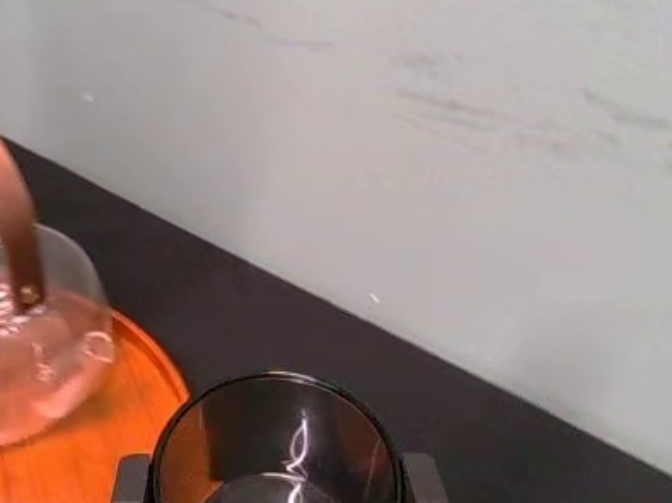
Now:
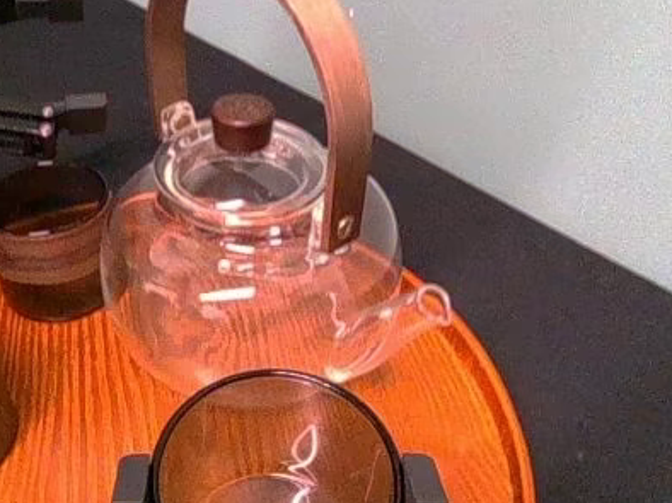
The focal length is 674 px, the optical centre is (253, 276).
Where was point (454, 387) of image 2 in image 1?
[163, 410]
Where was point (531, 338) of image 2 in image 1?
[232, 361]
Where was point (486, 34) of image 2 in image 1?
[188, 115]
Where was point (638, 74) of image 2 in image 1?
[292, 144]
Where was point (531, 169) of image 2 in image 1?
[240, 221]
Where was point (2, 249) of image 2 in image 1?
out of view
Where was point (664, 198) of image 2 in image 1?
[328, 237]
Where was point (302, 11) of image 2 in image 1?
out of view
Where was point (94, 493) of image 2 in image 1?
out of view
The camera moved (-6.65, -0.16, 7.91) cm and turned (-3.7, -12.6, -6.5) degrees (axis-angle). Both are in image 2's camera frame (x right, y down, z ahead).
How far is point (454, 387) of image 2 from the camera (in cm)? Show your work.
In image 1: (163, 410)
Lens distortion: small
With the camera's turn undone = (163, 410) rotated by (3.7, 12.6, 6.5) degrees = (300, 362)
Parallax in x = 300 - 454 = -154 px
Pixels from centre = 300 - 253 = 47 px
Depth = (focal length * move right - pixels from centre * move ahead) / parallax = (674 * (-6.65) - 47 * 7.91) / (-154) = (-4482.1 - 371.77) / (-154) = -4853.87 / (-154) = 31.5 cm
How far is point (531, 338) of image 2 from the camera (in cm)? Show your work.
In image 1: (232, 361)
Lens distortion: small
With the camera's turn undone = (232, 361) rotated by (3.7, 12.6, 6.5) degrees = (374, 324)
Parallax in x = 374 - 531 = -157 px
Pixels from centre = 374 - 253 = 121 px
Depth = (focal length * move right - pixels from centre * move ahead) / parallax = (674 * (-6.65) - 121 * 7.91) / (-157) = (-4482.1 - 957.11) / (-157) = -5439.21 / (-157) = 34.6 cm
